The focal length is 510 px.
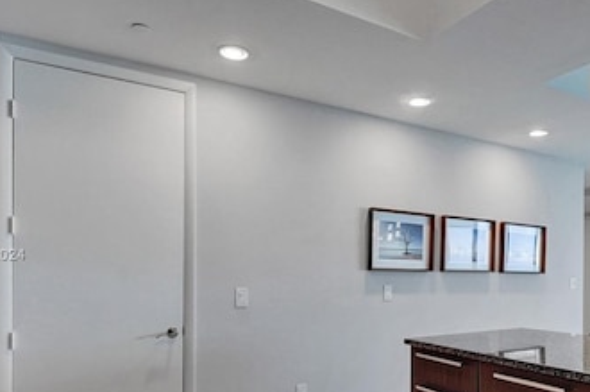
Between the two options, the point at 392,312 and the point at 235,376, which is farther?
the point at 392,312

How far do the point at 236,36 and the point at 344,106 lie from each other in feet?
4.01

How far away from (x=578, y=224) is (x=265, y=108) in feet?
11.8

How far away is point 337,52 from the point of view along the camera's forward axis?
9.30 ft

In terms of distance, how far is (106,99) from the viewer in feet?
10.2

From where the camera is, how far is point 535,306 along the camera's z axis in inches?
182

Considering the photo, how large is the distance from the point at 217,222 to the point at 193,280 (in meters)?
0.38

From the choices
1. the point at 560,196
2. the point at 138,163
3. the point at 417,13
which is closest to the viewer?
the point at 417,13

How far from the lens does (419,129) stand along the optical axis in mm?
4162

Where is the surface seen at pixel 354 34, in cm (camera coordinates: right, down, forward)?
(31, -78, 261)

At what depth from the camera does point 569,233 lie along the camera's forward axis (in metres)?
4.95

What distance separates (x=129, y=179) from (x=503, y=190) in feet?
10.5

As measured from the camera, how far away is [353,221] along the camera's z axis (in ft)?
12.4

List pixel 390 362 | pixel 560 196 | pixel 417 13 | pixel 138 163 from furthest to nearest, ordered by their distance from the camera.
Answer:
1. pixel 560 196
2. pixel 390 362
3. pixel 138 163
4. pixel 417 13

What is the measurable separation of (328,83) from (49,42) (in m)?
1.51

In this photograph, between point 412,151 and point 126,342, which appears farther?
point 412,151

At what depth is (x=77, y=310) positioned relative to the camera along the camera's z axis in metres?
2.91

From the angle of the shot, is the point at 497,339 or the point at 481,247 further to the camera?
the point at 481,247

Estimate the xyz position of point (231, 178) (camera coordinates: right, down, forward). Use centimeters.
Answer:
(-38, -10, 339)

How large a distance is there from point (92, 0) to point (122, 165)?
0.91m

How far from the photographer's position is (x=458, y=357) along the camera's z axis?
2.36 metres

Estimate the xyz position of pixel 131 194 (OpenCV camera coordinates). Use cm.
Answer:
(-90, 1, 311)

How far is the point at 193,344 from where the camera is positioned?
3.15 metres
